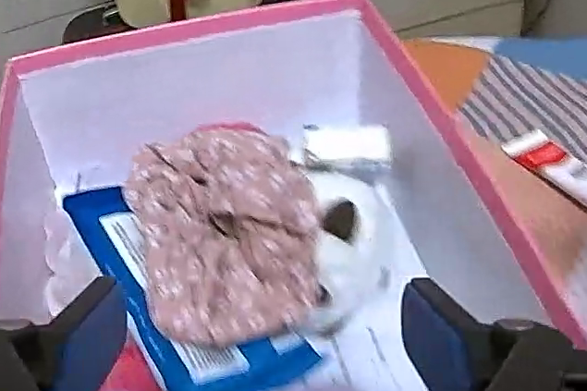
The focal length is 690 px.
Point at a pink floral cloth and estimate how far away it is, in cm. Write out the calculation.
Pixel: (226, 208)
Endpoints: (205, 127), (250, 338)
Apparent size = √((250 − 205)² + (338 − 127)²) = 216 px
Actual size ≈ 9.3 cm
Distance = focal length × actual size ÷ apparent size = 690 × 9.3 ÷ 216 = 29.7 cm
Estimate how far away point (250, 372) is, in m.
0.274
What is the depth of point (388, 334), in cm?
33.1
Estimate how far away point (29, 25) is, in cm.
96.7
